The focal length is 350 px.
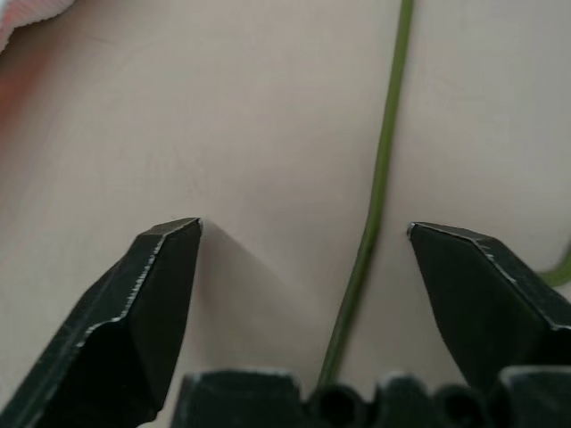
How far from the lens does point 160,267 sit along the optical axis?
0.222ft

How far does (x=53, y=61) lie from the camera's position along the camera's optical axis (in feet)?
0.465

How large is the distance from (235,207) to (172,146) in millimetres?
33

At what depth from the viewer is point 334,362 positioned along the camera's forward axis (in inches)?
3.60

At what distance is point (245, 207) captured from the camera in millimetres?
111

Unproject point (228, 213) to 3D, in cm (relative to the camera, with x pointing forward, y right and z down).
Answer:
(11.1, -1.6, 0.0)

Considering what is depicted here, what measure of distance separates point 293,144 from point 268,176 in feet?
0.047

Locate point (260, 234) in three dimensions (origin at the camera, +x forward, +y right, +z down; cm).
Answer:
(10.7, -0.6, 0.7)

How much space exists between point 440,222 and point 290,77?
7.2 centimetres

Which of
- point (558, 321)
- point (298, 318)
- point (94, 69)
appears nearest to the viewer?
point (558, 321)

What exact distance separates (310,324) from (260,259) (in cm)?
2.3

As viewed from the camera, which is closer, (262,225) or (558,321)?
(558,321)

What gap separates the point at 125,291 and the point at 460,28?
14.2 cm

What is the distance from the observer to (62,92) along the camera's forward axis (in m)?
0.136

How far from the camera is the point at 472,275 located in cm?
7.1

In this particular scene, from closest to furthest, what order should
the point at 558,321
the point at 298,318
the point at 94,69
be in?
the point at 558,321, the point at 298,318, the point at 94,69

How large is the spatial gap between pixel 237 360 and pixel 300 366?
0.055 feet

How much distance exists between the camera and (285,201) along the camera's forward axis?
11.0cm

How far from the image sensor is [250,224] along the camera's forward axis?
0.109 metres

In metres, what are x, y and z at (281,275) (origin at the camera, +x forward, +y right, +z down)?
(0.102, 0.000, 0.018)

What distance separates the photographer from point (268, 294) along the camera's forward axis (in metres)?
0.100

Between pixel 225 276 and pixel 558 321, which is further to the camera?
pixel 225 276
